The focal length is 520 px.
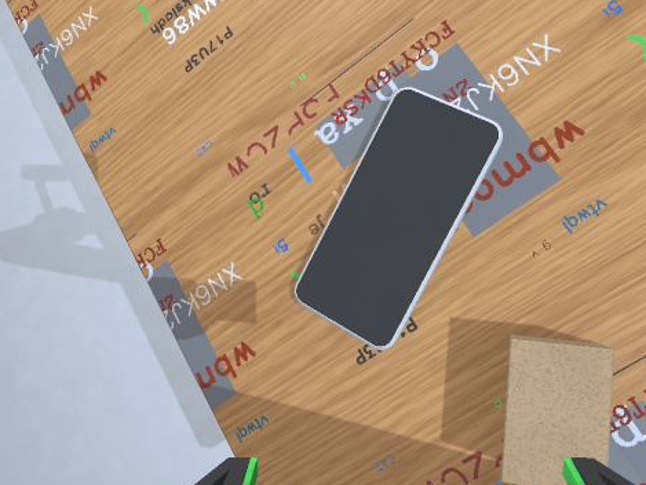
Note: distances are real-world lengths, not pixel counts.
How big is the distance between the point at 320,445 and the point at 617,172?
0.759ft

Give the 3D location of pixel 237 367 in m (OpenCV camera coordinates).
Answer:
(-0.055, 0.081, 0.336)

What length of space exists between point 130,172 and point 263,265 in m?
0.127

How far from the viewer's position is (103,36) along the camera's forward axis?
16.01 inches

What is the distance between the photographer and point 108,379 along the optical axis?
1.439m

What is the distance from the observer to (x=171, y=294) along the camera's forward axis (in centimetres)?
36.0

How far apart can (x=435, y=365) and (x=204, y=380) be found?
0.153m

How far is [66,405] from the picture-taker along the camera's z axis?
4.845 feet

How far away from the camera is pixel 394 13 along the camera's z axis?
0.327 meters

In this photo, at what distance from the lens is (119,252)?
4.840 ft

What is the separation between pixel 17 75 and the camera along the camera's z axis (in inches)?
66.41

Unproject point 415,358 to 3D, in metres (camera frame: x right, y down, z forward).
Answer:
(0.054, 0.068, 0.296)

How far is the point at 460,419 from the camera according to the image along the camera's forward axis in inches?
11.16
